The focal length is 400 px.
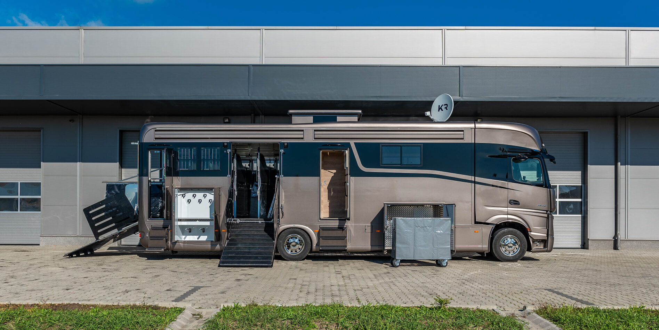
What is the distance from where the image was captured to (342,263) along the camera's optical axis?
9820mm

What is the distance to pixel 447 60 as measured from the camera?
493 inches

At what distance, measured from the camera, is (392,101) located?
1119 cm

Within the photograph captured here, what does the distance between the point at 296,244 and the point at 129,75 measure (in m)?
6.59

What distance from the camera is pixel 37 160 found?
13.0 m

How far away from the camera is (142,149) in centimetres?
995

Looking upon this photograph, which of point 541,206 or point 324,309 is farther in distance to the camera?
point 541,206

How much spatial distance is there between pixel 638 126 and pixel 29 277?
16985mm

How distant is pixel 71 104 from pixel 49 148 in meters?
2.30

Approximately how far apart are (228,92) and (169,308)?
6980 millimetres

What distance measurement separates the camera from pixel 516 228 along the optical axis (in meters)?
9.99

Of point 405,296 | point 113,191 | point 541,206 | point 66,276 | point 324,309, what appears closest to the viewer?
point 324,309

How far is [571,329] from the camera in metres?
4.79

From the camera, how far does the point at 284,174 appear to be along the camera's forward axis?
9.90 m

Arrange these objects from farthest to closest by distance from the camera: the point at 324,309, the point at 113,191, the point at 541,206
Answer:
the point at 113,191
the point at 541,206
the point at 324,309

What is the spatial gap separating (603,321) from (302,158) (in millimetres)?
6777

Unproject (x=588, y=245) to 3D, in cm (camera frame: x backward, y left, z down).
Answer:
(-1262, -822, 256)

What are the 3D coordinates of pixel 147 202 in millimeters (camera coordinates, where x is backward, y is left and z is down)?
(-9930, 4547, 926)

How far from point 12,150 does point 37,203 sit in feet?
6.39

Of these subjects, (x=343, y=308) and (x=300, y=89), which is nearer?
(x=343, y=308)

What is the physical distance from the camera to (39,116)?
1285 centimetres

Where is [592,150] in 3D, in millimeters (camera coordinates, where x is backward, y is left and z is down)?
(-12734, -8429, -452)

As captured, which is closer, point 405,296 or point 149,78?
point 405,296
